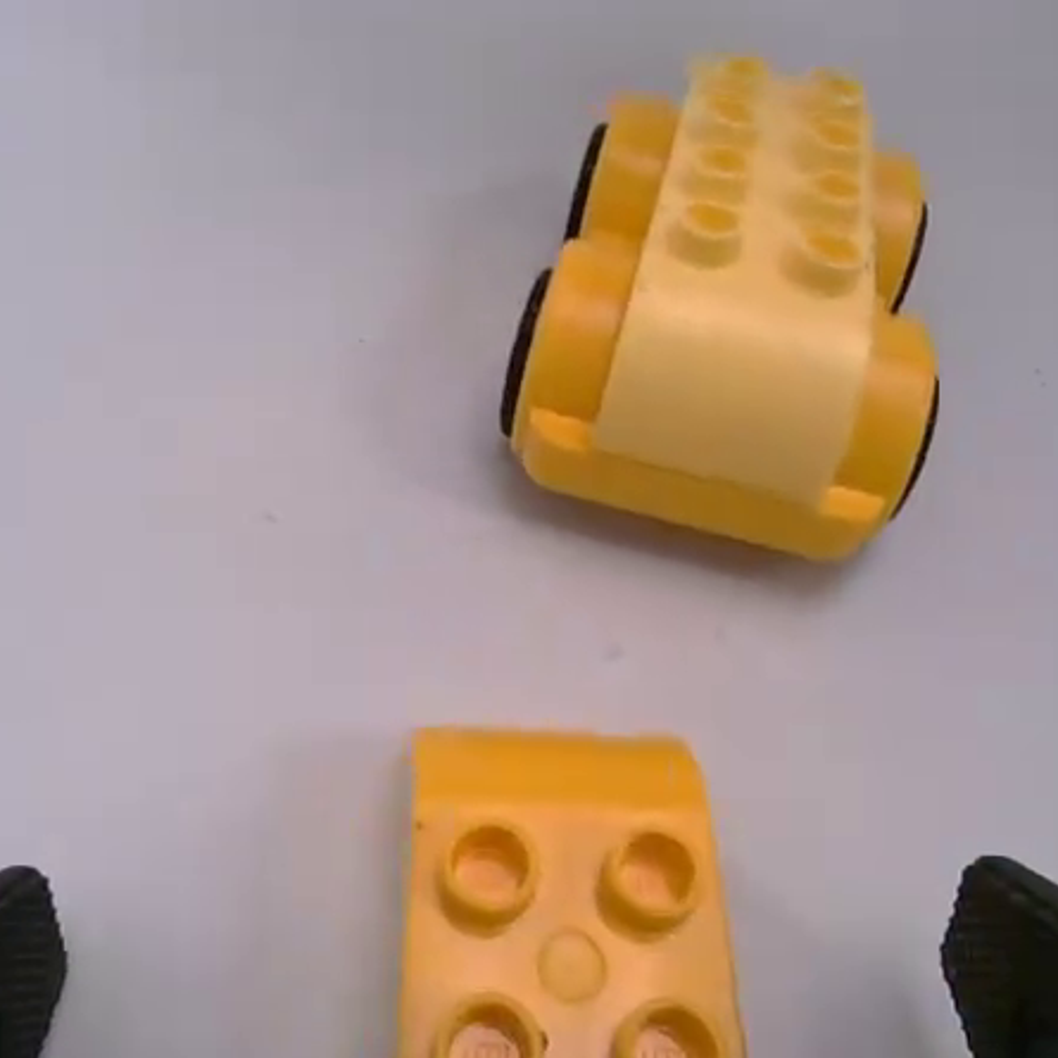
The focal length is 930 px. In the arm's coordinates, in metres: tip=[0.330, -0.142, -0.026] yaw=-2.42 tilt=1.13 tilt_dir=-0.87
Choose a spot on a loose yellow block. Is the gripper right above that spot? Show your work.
Loose yellow block: at (569, 1035)
Spot straight below the gripper: (507, 916)
Error right in the image ≈ 0.005 m
Error up in the image ≈ -0.012 m
Image right, in the arm's axes = (cos(yaw), sin(yaw)) = (cos(-2.42), sin(-2.42)) = (-0.751, -0.661)
Image up, in the arm's axes = (-sin(yaw), cos(yaw)) = (0.661, -0.751)
Move = error right · image right + error up · image up = 0.005 · (-0.751, -0.661) + (-0.012) · (0.661, -0.751) = (-0.012, 0.006) m
Goal = tip + move = (0.330, -0.142) + (-0.012, 0.006) = (0.318, -0.136) m
Distance to move = √((-0.012)² + 0.006²) = 0.013 m
Lined up (within 0.02 m)? 0.013 < 0.02, so yes
